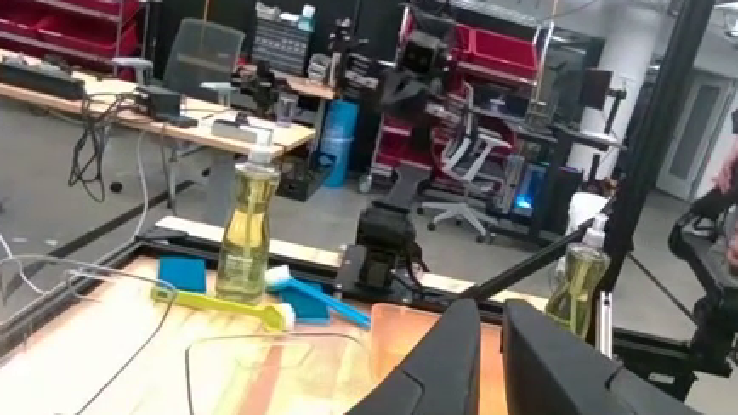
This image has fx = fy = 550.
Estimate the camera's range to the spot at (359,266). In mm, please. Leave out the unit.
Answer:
939
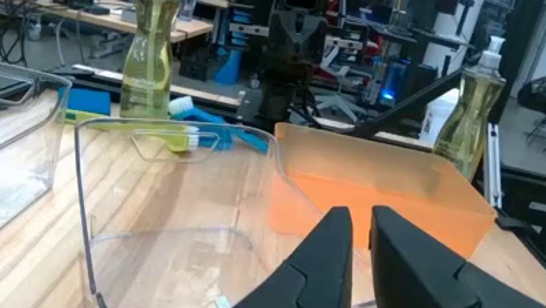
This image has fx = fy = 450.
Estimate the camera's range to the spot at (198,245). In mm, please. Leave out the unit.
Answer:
426
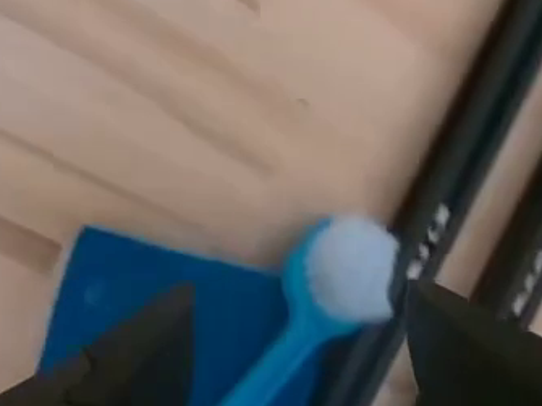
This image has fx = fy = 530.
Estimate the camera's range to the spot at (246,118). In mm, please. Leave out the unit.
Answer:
206
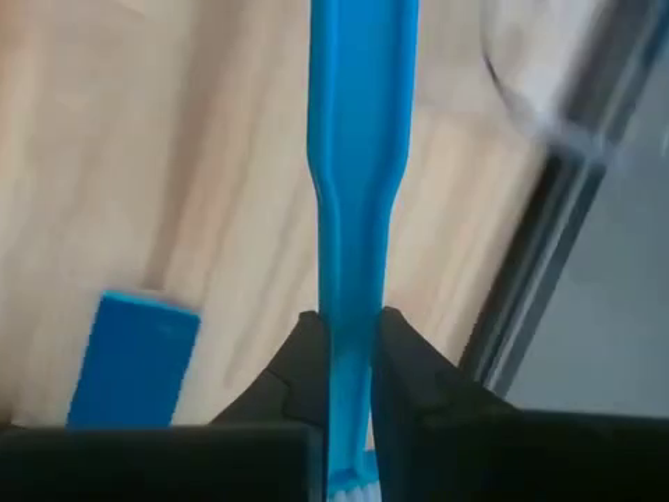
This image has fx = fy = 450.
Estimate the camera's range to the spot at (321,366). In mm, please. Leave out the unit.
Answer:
75
